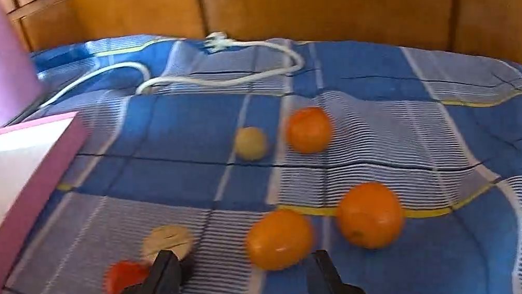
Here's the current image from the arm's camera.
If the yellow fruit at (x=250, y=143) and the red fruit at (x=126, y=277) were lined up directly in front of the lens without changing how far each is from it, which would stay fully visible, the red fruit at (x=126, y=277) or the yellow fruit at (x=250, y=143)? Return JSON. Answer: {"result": "the red fruit"}
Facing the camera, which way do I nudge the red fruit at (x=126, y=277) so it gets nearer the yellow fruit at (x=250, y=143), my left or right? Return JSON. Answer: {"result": "left"}
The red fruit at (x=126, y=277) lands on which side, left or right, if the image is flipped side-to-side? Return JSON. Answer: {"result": "right"}
